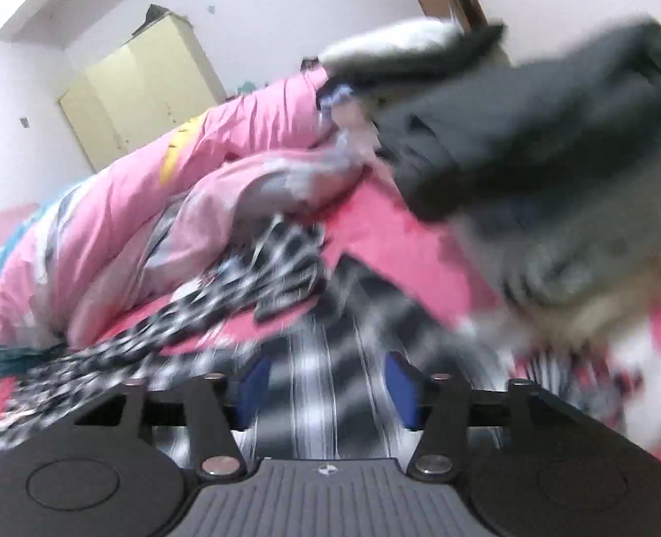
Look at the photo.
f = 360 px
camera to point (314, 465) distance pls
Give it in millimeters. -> 60 mm or so.
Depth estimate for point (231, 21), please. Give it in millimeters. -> Around 2089 mm.
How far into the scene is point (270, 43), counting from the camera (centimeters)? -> 221.6 cm or so.
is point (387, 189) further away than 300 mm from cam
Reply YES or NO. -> YES.
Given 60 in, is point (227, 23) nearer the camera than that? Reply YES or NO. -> NO.
